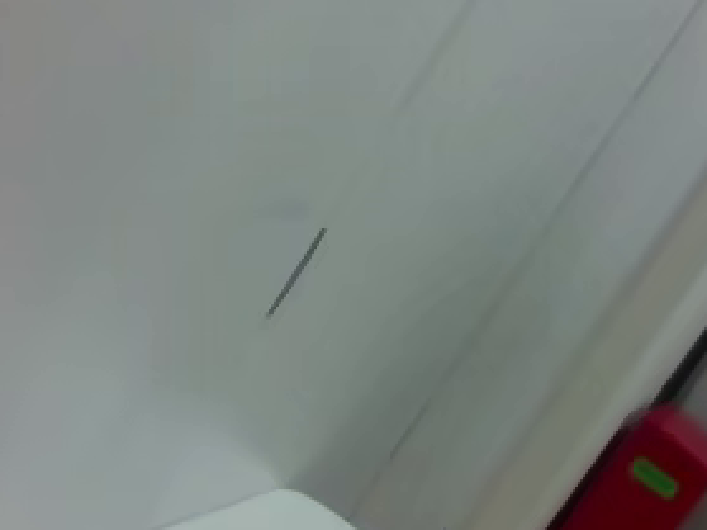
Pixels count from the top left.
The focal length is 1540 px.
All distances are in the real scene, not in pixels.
The segment joining the spot at pixel <226, 343> and the spot at pixel <3, 485> has a length of 12.4 centimetres.
Between the spot at pixel <323, 143> and the spot at pixel <698, 437>, the object deeper in the scene is the spot at pixel <698, 437>.
The spot at pixel <122, 39> sits 38.4 centimetres from the camera.
A straight line from the spot at pixel <323, 143> to the spot at pixel <698, 437> would be 194.6 centimetres long.
In this image, the depth of the spot at pixel <165, 69> is roughly 41.1 centimetres.
The z-distance from the camera to the spot at pixel <226, 343> is 58.5 centimetres.
Relative to the camera, the spot at pixel <267, 518> is deeper than the spot at pixel <3, 485> by 26.4 centimetres.
The distance from the spot at pixel <122, 39> to the spot at pixel <267, 518> is 40.9 centimetres.
